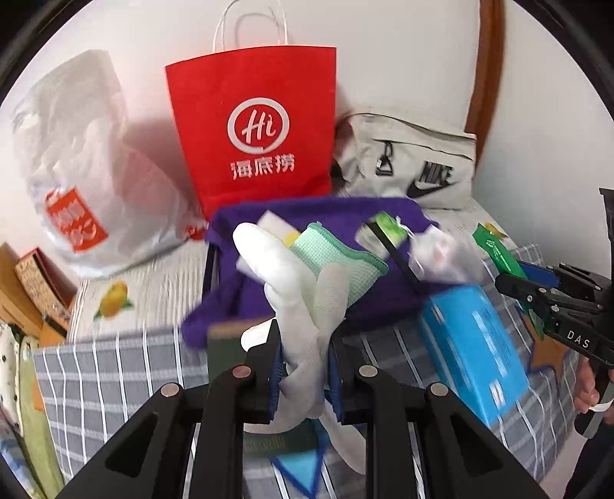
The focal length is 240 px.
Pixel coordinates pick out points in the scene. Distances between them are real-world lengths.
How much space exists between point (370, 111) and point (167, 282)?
41.8 cm

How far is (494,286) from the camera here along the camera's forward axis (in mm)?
290

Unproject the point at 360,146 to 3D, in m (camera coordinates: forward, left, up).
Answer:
(0.361, -0.098, 0.207)

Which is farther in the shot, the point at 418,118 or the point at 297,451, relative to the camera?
the point at 418,118

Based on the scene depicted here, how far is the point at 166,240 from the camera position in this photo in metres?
0.312

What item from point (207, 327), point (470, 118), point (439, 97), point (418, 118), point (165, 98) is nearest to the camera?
point (207, 327)

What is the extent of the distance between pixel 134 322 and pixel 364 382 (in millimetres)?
308

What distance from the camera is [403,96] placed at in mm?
399

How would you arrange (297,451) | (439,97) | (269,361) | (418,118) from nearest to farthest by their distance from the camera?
(269,361)
(297,451)
(418,118)
(439,97)

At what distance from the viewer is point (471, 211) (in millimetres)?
440

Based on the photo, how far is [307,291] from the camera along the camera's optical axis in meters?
0.112

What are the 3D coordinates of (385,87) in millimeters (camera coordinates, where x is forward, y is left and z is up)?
(376, -177, 386)

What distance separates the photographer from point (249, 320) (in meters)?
0.201

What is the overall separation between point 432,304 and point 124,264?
16.54 inches

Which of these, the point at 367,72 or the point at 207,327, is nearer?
the point at 207,327

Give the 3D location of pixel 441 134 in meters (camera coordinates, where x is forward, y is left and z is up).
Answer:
(0.351, -0.270, 0.260)

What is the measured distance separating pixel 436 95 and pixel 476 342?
1.878 feet

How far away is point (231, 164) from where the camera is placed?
31.2 centimetres

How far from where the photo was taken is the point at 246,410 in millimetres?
63

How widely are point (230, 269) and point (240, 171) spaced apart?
0.488ft

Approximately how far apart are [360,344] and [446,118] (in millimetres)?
624

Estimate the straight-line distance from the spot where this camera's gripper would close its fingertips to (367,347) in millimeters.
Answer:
144

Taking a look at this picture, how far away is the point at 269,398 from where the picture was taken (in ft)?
0.218

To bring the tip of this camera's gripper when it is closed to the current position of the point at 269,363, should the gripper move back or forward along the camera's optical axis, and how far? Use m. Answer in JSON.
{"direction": "back", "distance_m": 0.050}

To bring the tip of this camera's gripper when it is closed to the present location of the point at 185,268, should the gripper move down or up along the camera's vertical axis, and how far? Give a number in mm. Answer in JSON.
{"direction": "up", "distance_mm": 32}

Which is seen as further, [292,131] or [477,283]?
[292,131]

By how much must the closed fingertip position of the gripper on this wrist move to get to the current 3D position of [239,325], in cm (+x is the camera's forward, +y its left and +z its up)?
(6.5, 5.5, -1.6)
